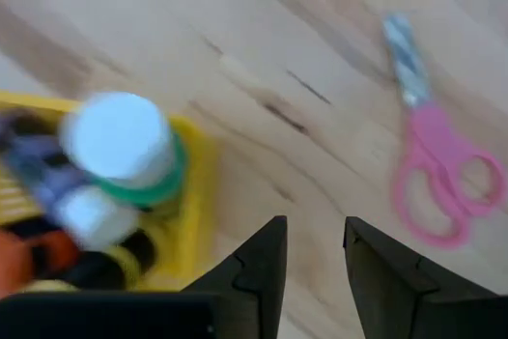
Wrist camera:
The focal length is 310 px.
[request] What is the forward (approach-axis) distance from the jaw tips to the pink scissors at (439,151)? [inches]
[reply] 2.4 in
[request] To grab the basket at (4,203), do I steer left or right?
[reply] Left
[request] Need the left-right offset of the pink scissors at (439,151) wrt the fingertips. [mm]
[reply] Right: 69 mm
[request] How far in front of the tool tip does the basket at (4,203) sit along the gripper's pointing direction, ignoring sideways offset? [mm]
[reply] 76 mm
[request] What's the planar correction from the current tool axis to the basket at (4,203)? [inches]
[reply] Left: 7.3 in, then down: 1.1 in
